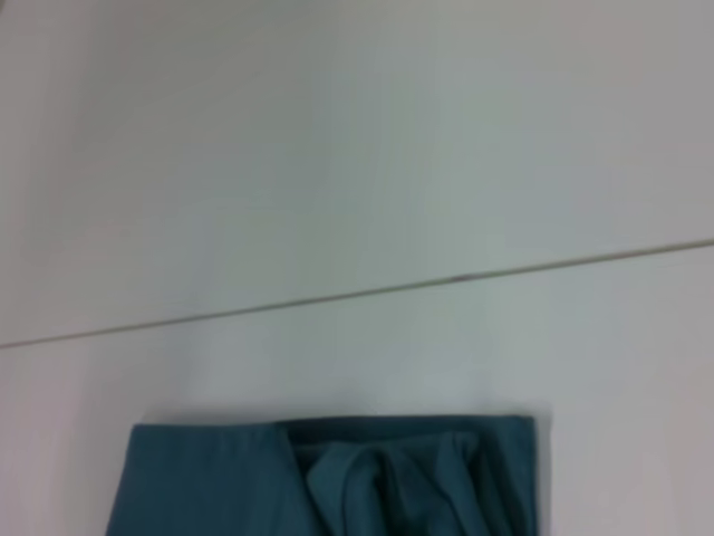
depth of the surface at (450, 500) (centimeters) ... 34.5
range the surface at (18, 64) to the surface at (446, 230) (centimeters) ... 71.4
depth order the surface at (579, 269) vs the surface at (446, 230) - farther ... surface at (446, 230)
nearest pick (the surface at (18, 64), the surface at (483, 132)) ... surface at (483, 132)
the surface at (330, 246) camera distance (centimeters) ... 47.0
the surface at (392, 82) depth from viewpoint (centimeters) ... 51.5
